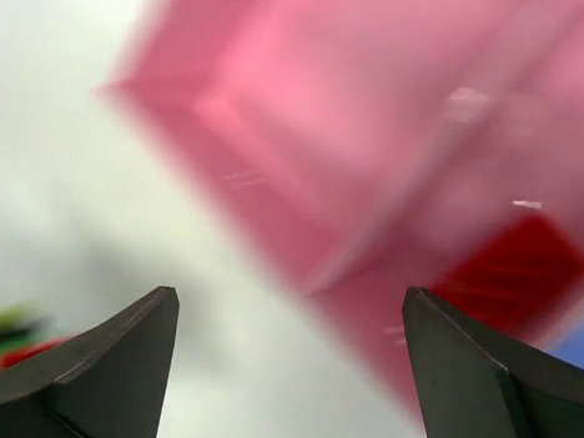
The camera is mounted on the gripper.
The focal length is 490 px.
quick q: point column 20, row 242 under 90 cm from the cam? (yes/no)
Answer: yes
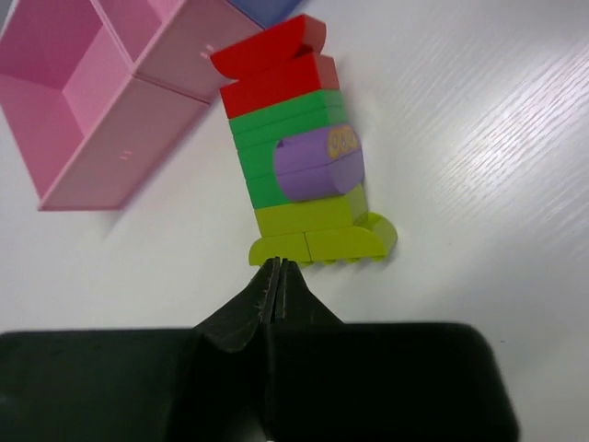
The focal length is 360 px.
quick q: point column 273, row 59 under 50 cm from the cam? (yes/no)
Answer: yes
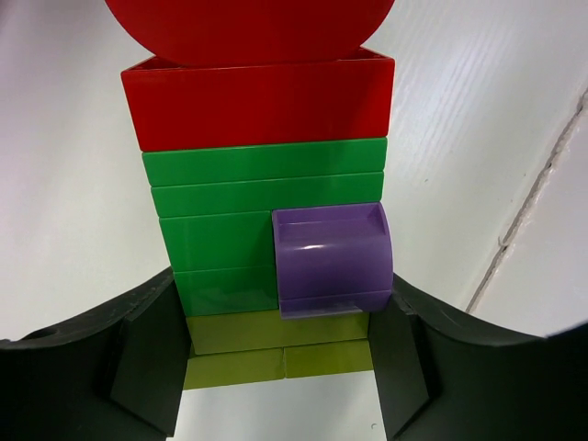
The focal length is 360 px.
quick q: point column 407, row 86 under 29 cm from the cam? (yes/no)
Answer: yes
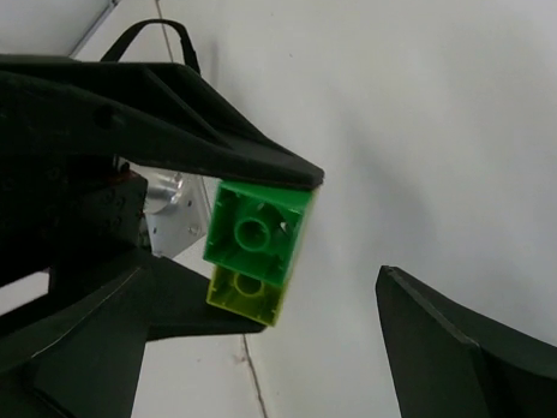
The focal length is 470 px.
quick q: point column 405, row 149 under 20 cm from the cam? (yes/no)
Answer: no
